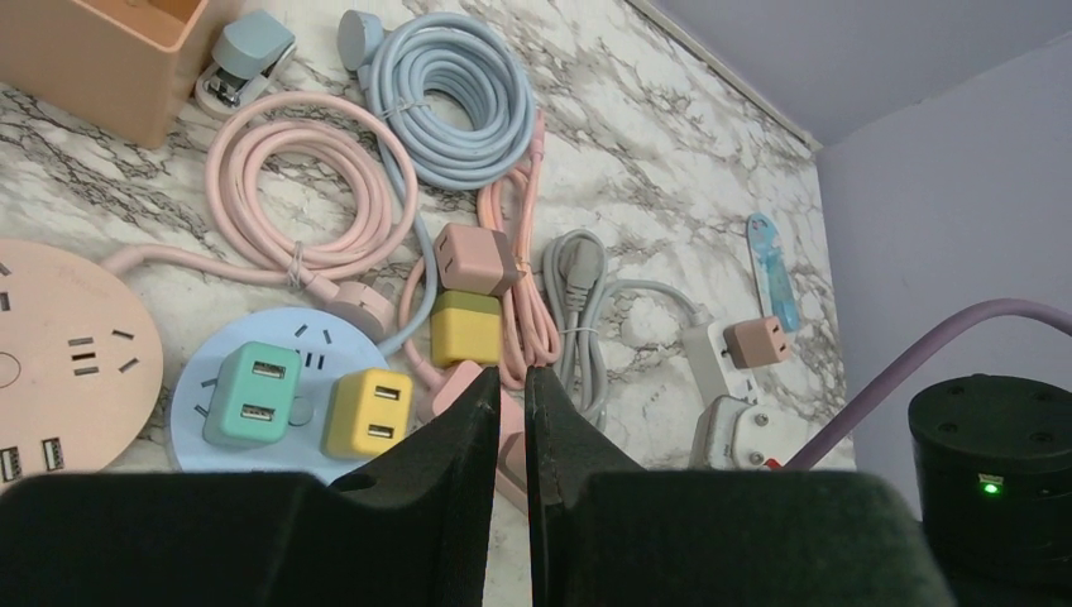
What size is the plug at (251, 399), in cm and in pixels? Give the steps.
Actual size ≈ 4.3 cm
Opposite edges: (239, 447), (267, 344)
Size in pixels = √((267 - 239)² + (447 - 344)²) = 107 px
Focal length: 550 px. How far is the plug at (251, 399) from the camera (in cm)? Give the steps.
Distance = focal length · actual size / size in pixels = 550 · 4.3 / 107 = 22.1 cm
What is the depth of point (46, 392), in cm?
21.6
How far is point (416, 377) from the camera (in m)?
0.344
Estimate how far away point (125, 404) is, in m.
0.231
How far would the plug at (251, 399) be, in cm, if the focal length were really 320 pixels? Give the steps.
Distance = focal length · actual size / size in pixels = 320 · 4.3 / 107 = 12.9 cm
